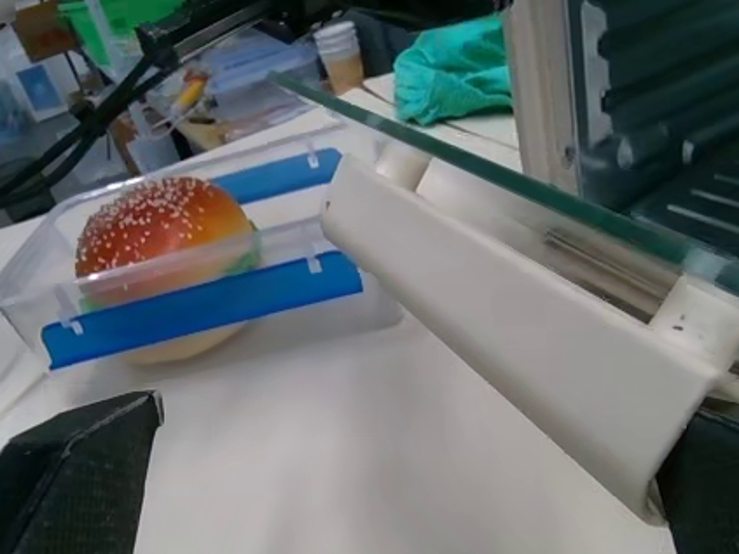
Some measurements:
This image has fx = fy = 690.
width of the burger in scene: 85 mm
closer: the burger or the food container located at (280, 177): The burger
